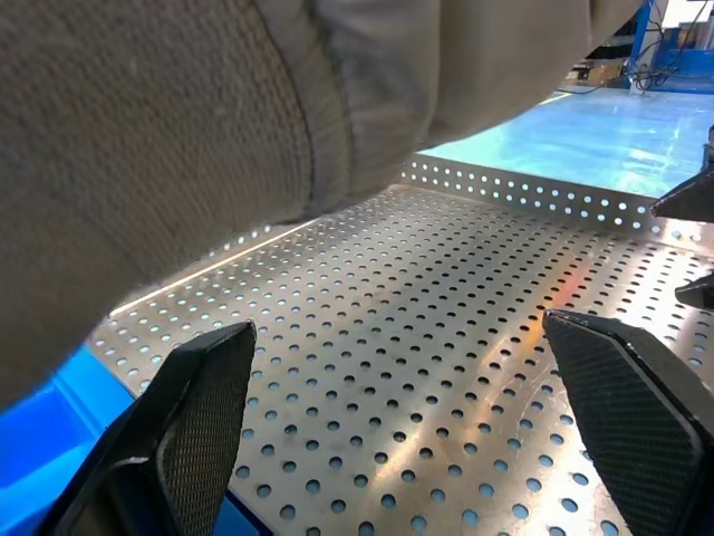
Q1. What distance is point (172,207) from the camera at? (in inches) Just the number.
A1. 2.7

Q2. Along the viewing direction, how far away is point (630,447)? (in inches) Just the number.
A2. 2.9

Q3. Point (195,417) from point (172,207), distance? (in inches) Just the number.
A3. 1.3

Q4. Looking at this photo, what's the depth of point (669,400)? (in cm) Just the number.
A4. 6.5

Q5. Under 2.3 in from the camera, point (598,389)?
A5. No

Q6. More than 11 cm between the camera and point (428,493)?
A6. Yes

